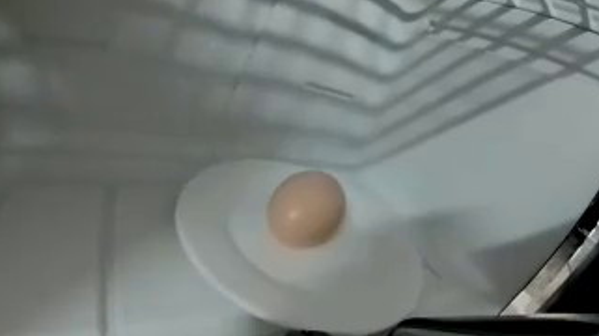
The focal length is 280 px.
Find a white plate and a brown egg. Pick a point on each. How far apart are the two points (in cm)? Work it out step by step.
White plate: pixel (338, 275), depth ≈ 14.2 cm
Brown egg: pixel (305, 211), depth ≈ 13.9 cm
Difference across the image ≈ 3.7 cm
Depth difference = 14.2 - 13.9 = 0.3 cm
Total distance = √(difference across the image² + depth difference²) = √(3.7² + 0.3²) = 3.7 cm
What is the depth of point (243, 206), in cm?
14.6
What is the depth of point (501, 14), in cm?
16.9
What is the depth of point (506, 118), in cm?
17.9
